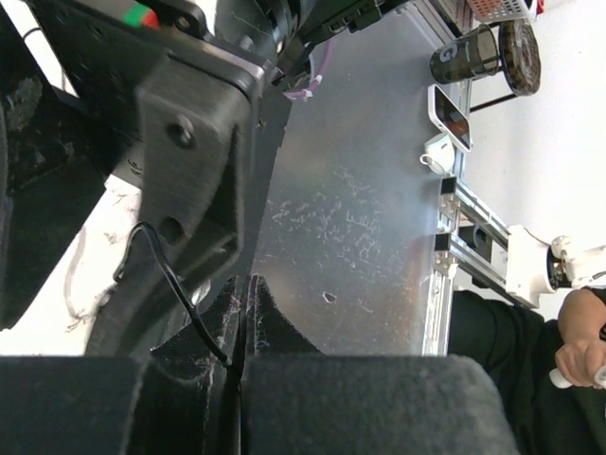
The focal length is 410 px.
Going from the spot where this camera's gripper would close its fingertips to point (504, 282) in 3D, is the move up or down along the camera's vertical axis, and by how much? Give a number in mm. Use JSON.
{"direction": "down", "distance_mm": 98}

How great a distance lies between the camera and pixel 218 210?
0.463 feet

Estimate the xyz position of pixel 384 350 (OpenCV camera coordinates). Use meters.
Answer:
(0.119, 0.181, 0.615)

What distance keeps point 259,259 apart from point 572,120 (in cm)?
238.3

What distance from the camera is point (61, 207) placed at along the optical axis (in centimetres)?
15.1

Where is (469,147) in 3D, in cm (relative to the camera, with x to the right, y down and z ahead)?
(33.0, -16.0, 85.2)

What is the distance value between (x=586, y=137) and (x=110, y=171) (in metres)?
2.553

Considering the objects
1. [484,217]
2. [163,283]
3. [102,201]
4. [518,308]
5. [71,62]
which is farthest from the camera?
[518,308]

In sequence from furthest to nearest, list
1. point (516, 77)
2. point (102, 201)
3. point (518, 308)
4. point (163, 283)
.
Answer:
point (516, 77)
point (518, 308)
point (102, 201)
point (163, 283)

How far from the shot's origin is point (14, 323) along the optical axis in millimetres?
153

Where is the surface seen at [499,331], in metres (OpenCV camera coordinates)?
(0.476, 0.253, 1.036)

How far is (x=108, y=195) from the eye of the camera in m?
0.338

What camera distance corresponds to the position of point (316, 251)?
523 mm

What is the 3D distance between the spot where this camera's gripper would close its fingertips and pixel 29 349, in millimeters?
242

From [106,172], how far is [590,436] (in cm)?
106.6

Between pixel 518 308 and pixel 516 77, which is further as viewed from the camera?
pixel 516 77

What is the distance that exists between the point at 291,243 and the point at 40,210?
36.0 centimetres

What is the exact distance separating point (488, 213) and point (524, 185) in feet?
5.180

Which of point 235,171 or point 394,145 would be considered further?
point 394,145

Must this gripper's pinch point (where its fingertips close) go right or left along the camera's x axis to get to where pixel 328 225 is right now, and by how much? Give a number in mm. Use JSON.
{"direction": "right", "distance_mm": 52}

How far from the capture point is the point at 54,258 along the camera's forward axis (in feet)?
0.528

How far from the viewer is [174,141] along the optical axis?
0.312ft

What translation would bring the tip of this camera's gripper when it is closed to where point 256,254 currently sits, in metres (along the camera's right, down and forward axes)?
(-0.032, 0.009, 0.302)

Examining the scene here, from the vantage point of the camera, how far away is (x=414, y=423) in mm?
32

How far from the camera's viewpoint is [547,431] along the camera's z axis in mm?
917

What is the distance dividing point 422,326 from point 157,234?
0.648m

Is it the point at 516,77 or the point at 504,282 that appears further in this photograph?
the point at 516,77
